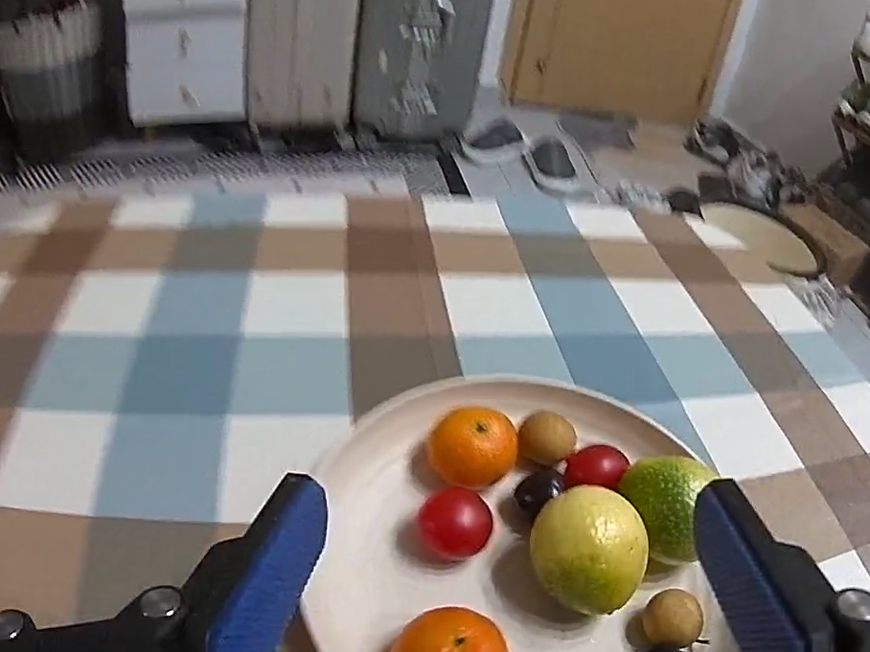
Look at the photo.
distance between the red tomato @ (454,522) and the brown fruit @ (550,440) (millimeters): 69
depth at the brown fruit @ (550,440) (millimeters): 277
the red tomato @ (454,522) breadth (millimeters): 31
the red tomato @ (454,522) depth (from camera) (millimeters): 228
